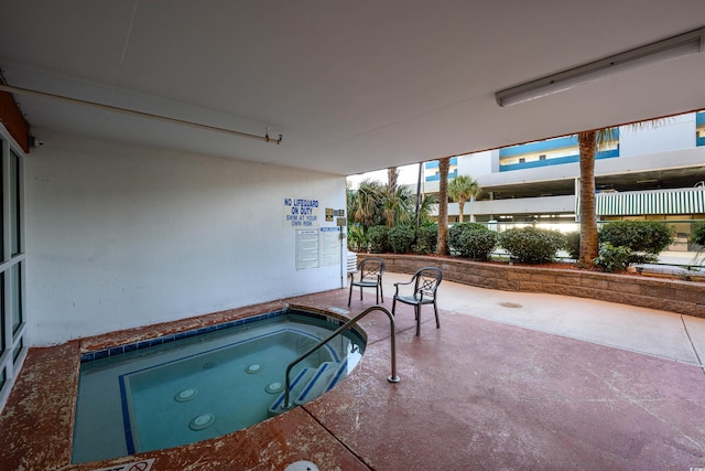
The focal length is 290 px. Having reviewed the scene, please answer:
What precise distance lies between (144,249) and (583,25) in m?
5.16

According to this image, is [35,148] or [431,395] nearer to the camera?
[431,395]

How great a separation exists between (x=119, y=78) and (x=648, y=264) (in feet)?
26.7

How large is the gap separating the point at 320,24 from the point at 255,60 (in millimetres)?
634

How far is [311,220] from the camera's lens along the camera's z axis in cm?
600

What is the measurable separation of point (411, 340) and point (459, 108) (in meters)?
2.67

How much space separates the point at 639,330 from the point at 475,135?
3311 millimetres

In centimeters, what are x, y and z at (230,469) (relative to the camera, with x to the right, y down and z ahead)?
(-69, 132, 163)

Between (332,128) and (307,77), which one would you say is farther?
(332,128)

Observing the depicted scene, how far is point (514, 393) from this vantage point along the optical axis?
94.6 inches

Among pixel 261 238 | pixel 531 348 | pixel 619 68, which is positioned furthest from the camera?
pixel 261 238

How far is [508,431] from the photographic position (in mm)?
1949

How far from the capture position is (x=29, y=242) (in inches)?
131

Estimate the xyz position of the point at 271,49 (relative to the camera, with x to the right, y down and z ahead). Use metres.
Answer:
(-0.56, -1.28, 1.99)

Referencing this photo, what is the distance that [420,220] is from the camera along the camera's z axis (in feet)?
32.9

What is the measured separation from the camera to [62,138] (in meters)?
3.53

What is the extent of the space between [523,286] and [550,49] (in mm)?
4967

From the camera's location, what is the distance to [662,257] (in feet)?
17.8

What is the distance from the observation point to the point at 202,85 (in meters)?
2.47

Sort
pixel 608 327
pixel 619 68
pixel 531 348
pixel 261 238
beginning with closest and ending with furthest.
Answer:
pixel 619 68, pixel 531 348, pixel 608 327, pixel 261 238

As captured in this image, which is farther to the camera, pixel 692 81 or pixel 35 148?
pixel 35 148

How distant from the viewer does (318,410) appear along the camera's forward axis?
7.14 ft

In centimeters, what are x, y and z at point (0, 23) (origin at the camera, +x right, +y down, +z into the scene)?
(-201, -121, 165)
